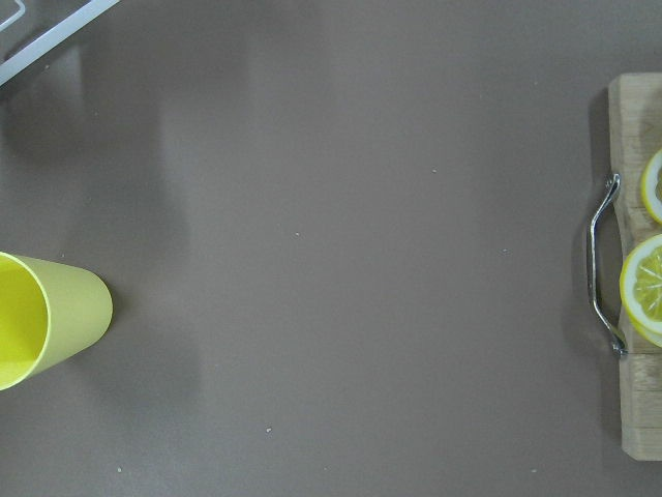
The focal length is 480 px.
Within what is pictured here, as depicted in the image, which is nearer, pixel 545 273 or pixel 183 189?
pixel 545 273

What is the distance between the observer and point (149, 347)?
333 mm

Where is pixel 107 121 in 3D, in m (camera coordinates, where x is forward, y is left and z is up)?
(0.342, 0.159, 0.092)

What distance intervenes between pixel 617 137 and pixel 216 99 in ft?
0.867

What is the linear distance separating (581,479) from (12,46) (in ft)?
1.622

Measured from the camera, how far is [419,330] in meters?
0.319

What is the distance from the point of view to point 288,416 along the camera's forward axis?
323 mm

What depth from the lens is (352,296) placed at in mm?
323

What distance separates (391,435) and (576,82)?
26.3cm

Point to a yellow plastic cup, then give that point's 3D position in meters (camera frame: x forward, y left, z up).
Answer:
[52, 321], at (0.256, 0.149, -0.037)

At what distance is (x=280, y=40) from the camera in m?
0.334

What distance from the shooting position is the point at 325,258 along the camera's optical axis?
32.6 centimetres

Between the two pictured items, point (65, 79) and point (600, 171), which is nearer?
point (600, 171)

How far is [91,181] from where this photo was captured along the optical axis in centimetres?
34.1

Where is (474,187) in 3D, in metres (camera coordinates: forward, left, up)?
(0.319, -0.095, 0.042)

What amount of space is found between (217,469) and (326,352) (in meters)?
0.109

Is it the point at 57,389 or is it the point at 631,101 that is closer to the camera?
the point at 631,101

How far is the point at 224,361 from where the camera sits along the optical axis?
0.328 m
